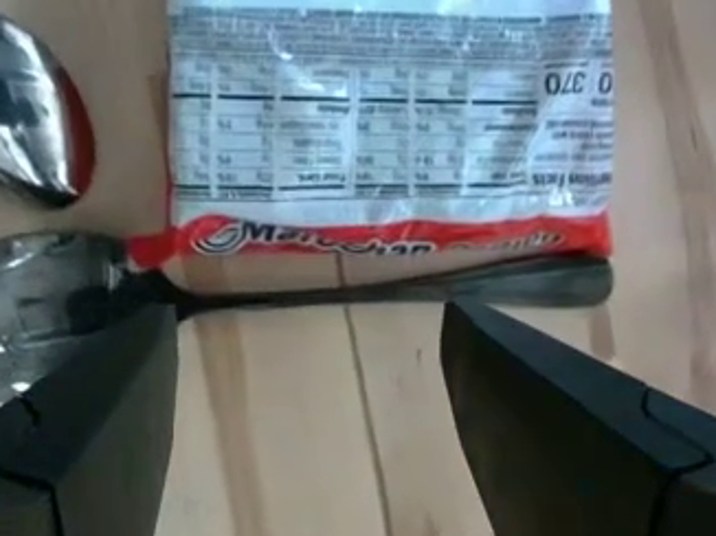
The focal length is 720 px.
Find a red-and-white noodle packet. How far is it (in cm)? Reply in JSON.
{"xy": [389, 49], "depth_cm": 17.9}
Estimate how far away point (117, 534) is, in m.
0.076
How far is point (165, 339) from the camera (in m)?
0.095
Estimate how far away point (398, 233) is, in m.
0.188
